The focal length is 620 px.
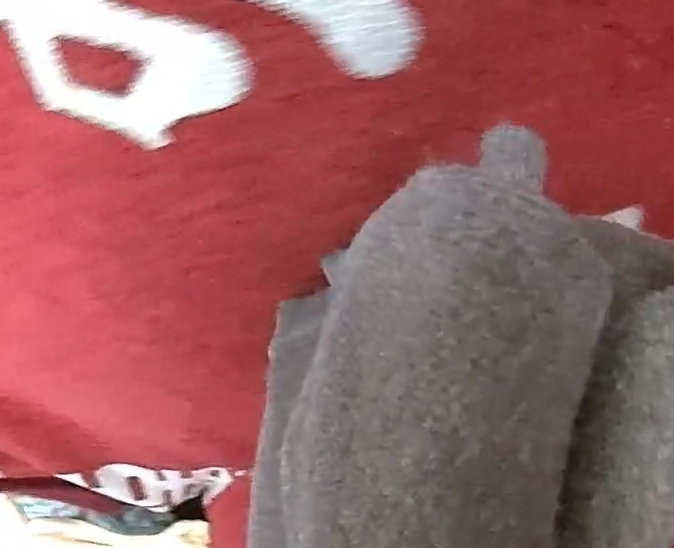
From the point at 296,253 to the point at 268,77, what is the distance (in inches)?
3.62

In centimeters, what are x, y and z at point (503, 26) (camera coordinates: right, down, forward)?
(3.7, -6.3, 13.9)

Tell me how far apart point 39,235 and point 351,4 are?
0.171m

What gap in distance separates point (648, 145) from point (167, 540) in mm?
967

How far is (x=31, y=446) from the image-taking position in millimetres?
623

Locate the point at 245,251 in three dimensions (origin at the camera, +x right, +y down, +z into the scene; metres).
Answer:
(-0.035, -0.010, 0.239)

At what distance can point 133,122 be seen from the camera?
0.176 m

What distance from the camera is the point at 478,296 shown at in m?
0.087

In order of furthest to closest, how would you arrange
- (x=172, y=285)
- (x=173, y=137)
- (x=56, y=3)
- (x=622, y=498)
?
(x=172, y=285), (x=173, y=137), (x=56, y=3), (x=622, y=498)

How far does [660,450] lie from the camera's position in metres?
0.075

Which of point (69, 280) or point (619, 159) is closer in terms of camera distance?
point (619, 159)

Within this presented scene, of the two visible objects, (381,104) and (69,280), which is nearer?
(381,104)

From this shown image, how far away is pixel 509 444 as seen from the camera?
0.082m

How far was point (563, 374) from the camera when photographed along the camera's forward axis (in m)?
0.084

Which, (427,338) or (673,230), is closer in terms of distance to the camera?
(427,338)

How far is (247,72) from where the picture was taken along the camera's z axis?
15.8 centimetres

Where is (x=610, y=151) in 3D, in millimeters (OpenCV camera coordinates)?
(74, -38, 160)

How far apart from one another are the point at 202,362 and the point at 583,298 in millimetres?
290

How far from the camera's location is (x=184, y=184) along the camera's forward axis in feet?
0.657

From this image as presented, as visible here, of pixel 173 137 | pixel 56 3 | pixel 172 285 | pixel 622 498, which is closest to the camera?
pixel 622 498

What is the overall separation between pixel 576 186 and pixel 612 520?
118mm

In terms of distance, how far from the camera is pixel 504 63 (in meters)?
0.149
